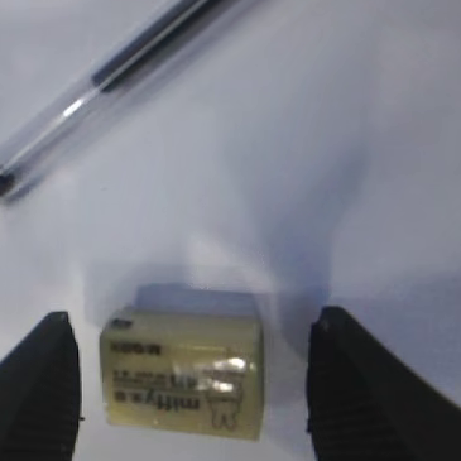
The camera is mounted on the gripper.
**Question:** How far is it from the fingertips to the yellow eraser?
**Answer:** 0.4 in

